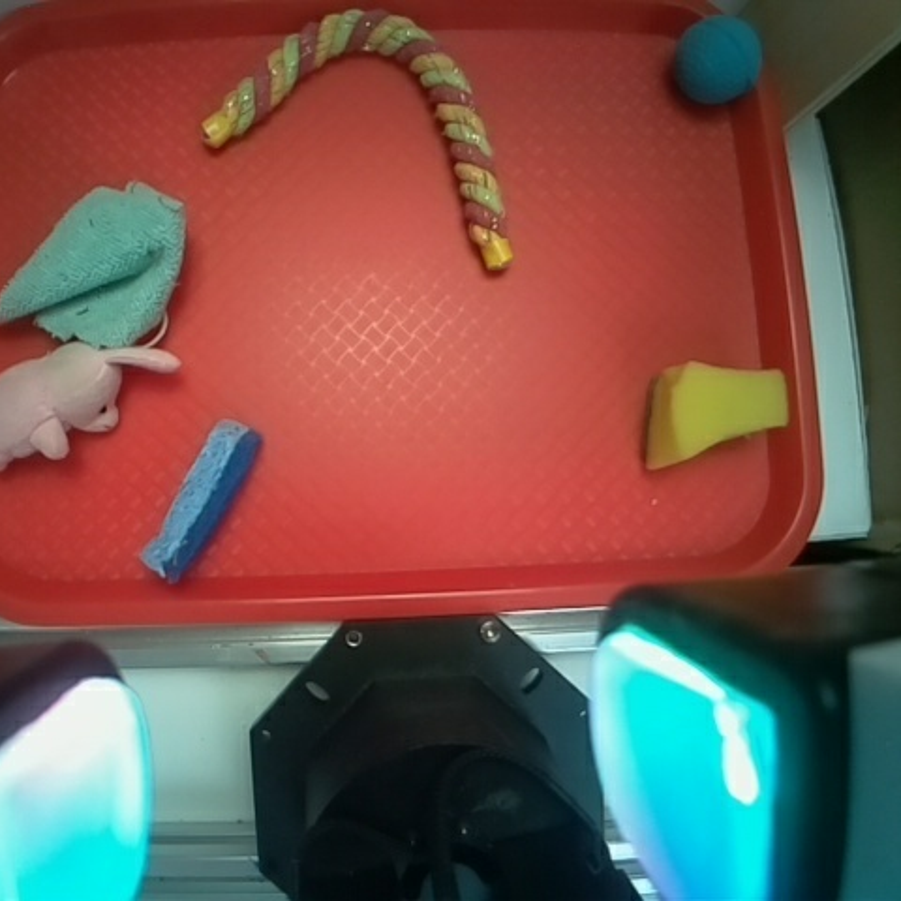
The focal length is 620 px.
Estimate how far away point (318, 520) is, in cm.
29.2
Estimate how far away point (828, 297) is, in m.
0.304
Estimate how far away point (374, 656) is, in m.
0.270
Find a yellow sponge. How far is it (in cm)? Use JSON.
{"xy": [702, 404], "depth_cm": 28.2}
